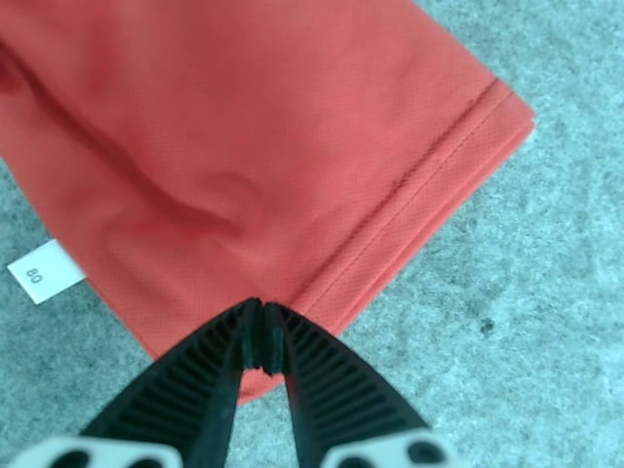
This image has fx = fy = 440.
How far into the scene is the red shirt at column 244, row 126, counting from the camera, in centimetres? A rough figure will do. 16 centimetres.
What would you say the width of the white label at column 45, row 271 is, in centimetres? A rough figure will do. It measures about 2 centimetres.
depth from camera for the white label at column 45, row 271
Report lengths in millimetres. Around 163 millimetres.
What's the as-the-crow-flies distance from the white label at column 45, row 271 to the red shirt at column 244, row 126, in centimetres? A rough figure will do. approx 9 centimetres
